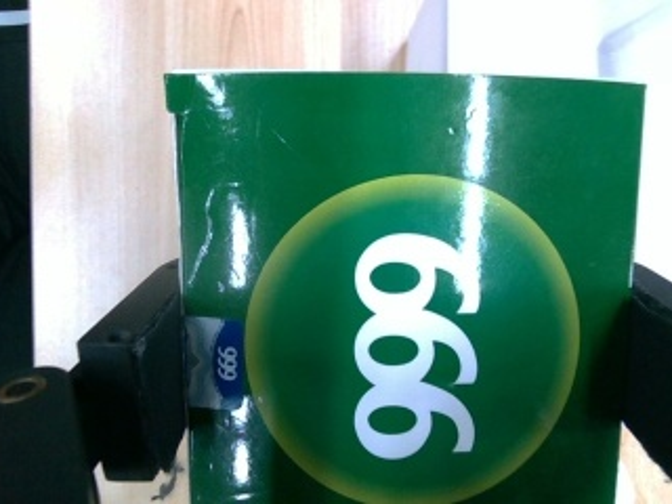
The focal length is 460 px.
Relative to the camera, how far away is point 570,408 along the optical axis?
7.8 centimetres

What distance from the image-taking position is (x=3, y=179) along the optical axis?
1.296ft

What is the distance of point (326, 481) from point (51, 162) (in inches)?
11.53

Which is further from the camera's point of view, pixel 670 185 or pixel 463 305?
pixel 670 185

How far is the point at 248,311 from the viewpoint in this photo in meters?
0.077

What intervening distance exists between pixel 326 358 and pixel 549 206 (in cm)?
4.5

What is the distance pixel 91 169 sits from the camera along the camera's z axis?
295mm

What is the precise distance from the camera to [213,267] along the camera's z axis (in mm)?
76

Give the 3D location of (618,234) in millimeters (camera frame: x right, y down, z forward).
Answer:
(48, -3, 75)

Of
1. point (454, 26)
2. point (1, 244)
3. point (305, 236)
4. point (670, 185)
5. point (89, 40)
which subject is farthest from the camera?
point (1, 244)

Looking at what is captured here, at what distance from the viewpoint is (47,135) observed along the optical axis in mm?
292

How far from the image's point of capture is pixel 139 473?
0.072 meters

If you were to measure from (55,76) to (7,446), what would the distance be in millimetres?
304

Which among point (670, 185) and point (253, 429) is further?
point (670, 185)

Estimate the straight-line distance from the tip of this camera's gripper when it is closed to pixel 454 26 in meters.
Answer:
0.121

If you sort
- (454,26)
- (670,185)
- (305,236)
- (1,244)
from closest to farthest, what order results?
(305,236)
(454,26)
(670,185)
(1,244)

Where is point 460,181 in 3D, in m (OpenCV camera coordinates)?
(0.020, -0.011, 0.072)

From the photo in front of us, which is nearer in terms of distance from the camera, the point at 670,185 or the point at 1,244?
the point at 670,185

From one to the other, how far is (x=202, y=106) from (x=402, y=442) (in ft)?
0.212

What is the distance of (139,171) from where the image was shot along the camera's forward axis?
0.297m

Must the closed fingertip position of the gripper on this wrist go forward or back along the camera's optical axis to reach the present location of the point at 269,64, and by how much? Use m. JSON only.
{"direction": "forward", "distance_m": 0.189}

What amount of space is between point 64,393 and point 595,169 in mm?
86

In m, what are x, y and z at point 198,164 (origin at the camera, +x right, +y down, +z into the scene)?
(-0.022, -0.014, 0.074)

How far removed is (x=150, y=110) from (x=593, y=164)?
0.285m

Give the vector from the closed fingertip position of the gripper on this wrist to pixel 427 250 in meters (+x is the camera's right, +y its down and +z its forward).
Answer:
(0.001, -0.007, -0.038)

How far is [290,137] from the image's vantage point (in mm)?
72

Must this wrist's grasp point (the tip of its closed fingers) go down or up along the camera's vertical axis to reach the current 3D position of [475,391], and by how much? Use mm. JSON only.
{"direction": "down", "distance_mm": 18}
